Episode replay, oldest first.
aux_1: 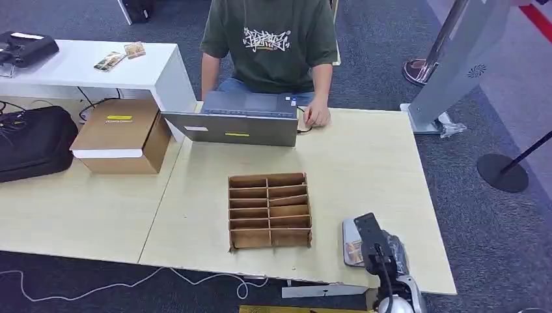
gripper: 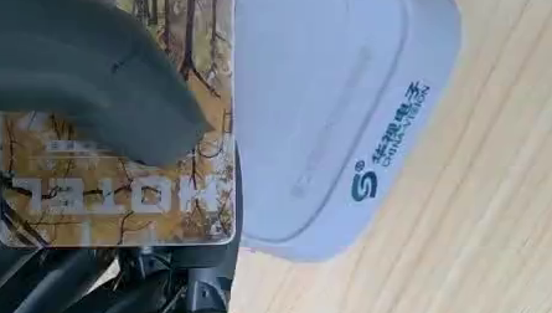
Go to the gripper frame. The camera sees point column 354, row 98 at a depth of 15.2 centimeters.
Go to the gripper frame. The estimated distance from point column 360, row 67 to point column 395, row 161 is 2.8 centimeters.
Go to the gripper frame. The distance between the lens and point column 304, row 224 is 16.1 centimeters.
